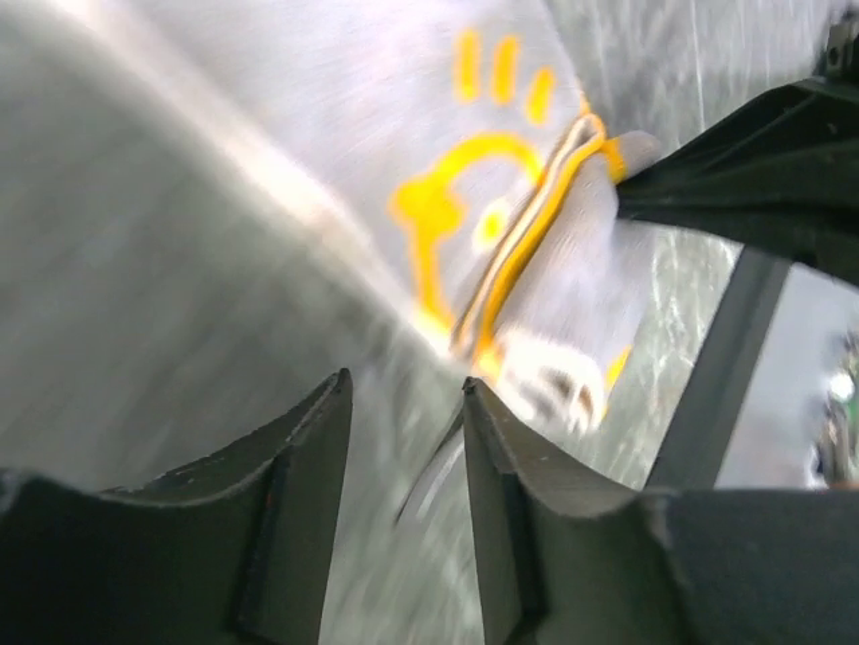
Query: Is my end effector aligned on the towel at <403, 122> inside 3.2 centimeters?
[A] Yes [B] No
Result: B
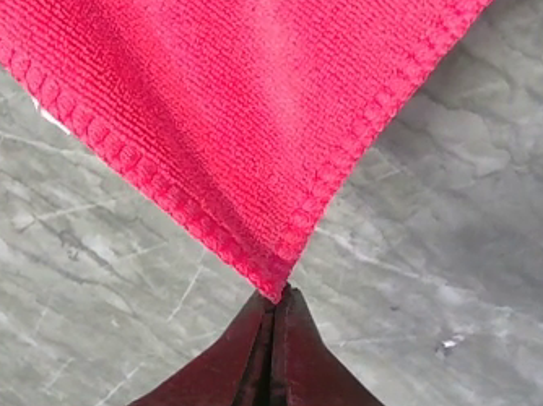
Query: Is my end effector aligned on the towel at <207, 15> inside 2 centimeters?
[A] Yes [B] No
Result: B
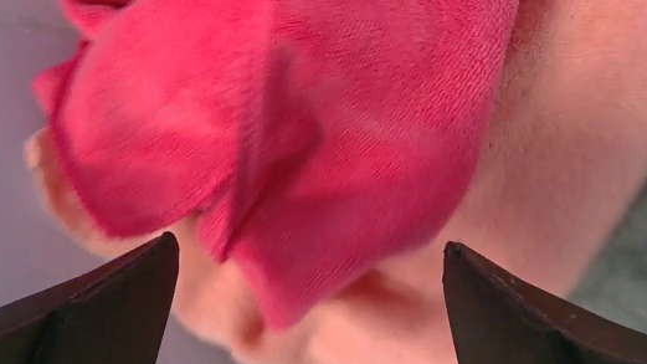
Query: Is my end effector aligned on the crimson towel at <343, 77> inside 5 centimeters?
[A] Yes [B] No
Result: A
